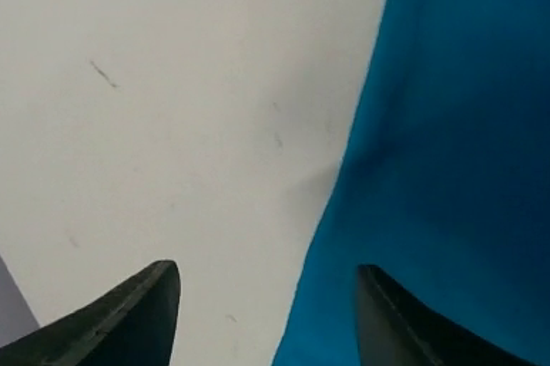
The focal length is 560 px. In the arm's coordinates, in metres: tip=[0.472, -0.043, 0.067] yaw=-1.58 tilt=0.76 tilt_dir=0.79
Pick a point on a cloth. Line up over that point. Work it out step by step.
Cloth: pixel (543, 171)
Going straight down, the gripper lands at: (342, 220)
Offset right in the picture ≈ 0.058 m
Offset up in the picture ≈ 0.029 m
Picture right, in the arm's axes = (cos(yaw), sin(yaw)) = (cos(-1.58), sin(-1.58)) = (-0.009, -1.000)
Picture up, in the arm's axes = (-sin(yaw), cos(yaw)) = (1.000, -0.009)
Move = offset right * picture right + offset up * picture up = 0.058 * (-0.009, -1.000) + 0.029 * (1.000, -0.009) = (0.028, -0.058) m
New position = tip + move = (0.472, -0.043) + (0.028, -0.058) = (0.500, -0.101) m
Distance to move = sqrt(0.028^2 + (-0.058)^2) = 0.064 m
Lined up before the move (within 0.02 m)? 0.064 >= 0.02, so no
